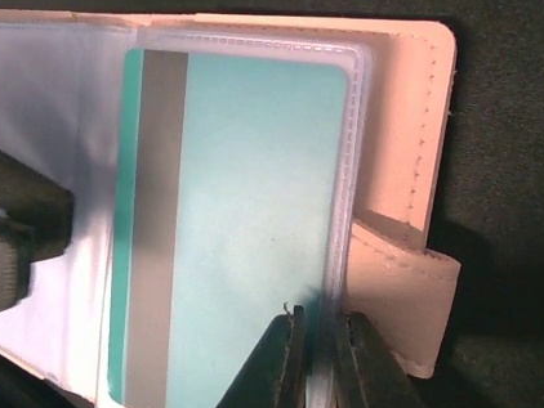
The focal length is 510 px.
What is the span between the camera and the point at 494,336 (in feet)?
0.290

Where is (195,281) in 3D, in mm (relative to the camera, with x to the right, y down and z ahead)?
(-16, 16, 112)

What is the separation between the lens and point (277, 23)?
105 mm

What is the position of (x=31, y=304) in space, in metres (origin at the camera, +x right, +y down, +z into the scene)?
(-0.069, 0.029, 0.152)

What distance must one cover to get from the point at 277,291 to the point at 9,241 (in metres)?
0.052

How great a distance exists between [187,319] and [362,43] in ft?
0.228

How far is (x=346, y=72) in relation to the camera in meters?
0.088

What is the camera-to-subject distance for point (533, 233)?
8.3 cm

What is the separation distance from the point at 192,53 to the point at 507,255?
2.84 inches

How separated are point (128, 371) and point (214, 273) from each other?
3.9 centimetres

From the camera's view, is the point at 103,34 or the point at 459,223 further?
the point at 103,34

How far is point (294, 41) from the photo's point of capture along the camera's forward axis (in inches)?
3.62

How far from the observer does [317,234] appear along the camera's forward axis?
9.5cm

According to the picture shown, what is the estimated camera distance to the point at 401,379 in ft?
0.221

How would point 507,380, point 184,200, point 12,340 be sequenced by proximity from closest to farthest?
point 507,380 < point 184,200 < point 12,340

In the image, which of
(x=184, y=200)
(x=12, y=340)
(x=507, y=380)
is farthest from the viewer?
(x=12, y=340)

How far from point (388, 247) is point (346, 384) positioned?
25 millimetres

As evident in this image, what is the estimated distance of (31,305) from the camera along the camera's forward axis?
152 millimetres

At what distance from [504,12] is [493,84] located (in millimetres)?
13

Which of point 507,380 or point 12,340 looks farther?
point 12,340

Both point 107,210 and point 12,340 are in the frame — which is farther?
point 12,340

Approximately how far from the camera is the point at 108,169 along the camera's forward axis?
12.5cm

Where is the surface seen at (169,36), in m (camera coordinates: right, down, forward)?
(-0.022, -0.036, 0.107)
